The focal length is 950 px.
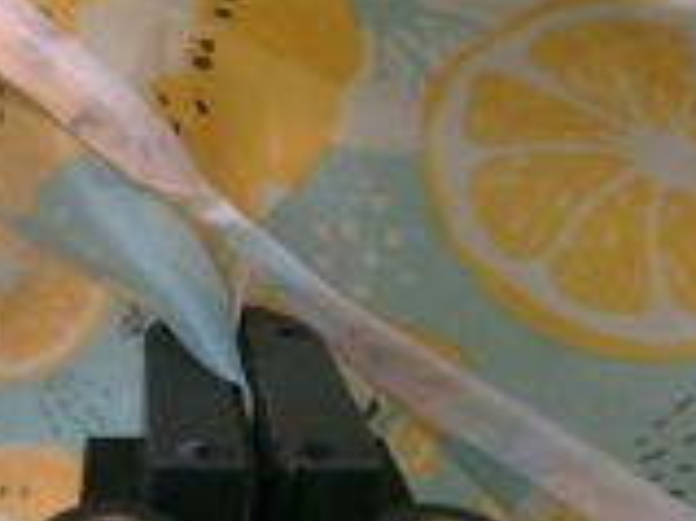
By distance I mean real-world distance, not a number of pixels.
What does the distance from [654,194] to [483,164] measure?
2.5 centimetres

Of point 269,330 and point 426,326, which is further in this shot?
point 426,326

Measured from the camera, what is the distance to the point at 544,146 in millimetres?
148

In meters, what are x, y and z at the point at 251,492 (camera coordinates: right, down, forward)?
(-0.008, 0.020, 0.083)

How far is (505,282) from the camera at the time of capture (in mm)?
138

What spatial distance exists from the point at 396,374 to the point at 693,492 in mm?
54

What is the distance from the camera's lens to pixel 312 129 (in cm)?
13.7

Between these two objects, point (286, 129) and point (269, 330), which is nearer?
point (269, 330)

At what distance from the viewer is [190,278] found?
0.109m

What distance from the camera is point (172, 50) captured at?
13.3 centimetres

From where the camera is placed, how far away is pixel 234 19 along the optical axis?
13.8 cm

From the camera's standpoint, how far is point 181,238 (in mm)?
111

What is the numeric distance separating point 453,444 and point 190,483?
65mm

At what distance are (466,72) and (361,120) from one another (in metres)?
0.016

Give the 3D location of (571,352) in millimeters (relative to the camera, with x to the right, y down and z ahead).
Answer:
(29, 13, 141)

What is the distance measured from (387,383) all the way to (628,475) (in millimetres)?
34

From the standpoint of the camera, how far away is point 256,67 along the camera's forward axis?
141mm

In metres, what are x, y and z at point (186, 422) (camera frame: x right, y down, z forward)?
(-0.015, 0.015, 0.087)

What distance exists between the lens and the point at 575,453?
136mm
